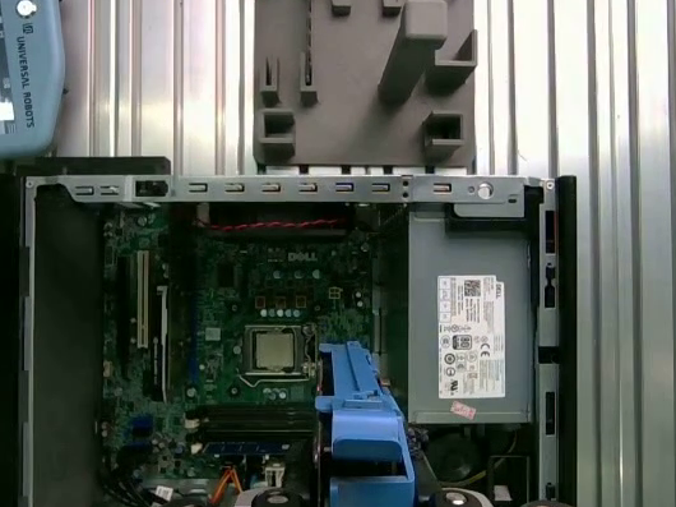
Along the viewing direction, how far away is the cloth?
No cloth in view.

Quick one: depth of the grey power-supply box?
~32.0 cm.

Would you say pixel 239,28 or pixel 403,64 is farther from the camera?
Pixel 239,28.

How much distance lies between pixel 421,226 and pixel 430,188, point to point?
~2.6 cm.

